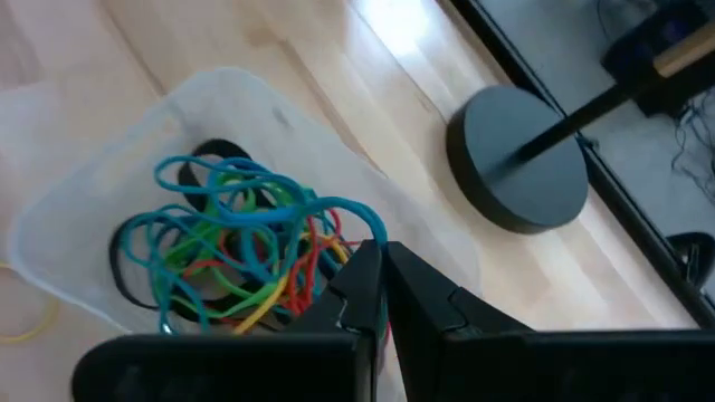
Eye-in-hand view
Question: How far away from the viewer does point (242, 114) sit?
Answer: 284 millimetres

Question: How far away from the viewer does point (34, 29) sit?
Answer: 249 millimetres

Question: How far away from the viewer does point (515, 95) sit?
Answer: 373 millimetres

